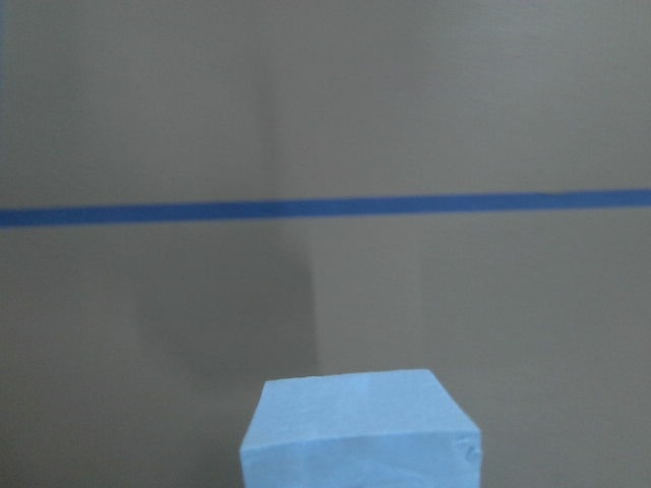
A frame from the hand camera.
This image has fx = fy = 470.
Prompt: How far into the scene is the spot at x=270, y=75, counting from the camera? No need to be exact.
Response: 250 mm

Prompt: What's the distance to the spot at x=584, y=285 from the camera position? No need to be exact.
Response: 258 mm

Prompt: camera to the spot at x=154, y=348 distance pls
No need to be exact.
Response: 251 mm

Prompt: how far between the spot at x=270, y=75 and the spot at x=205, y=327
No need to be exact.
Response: 138 mm

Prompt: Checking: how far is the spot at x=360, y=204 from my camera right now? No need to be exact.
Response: 253 mm

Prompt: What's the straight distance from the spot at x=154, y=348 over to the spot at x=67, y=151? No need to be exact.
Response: 113 mm

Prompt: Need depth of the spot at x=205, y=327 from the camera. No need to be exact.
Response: 251 mm

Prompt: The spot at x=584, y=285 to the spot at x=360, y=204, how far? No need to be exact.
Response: 131 mm

